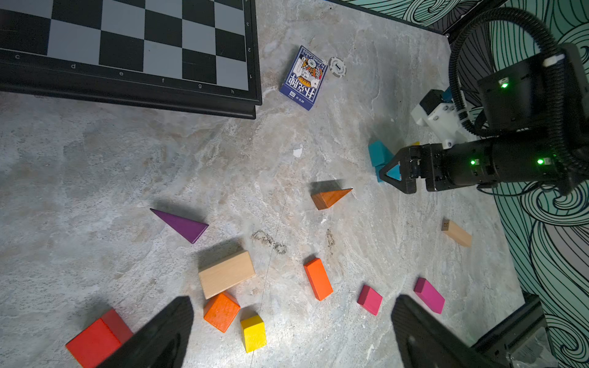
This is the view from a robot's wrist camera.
Pixel (263, 289) sits 10.9 inches from the camera.
Pixel (113, 195) has a depth from the camera of 9.2 inches.
Of pixel (81, 21) and pixel (356, 189), nearest the camera position is pixel (81, 21).
Pixel (317, 134) has a depth from the camera of 14.0 inches.
Of pixel (297, 104) and pixel (221, 238), the one nearer the lens is pixel (221, 238).
Pixel (356, 189) lies at a distance from pixel (317, 134) of about 4.5 inches.
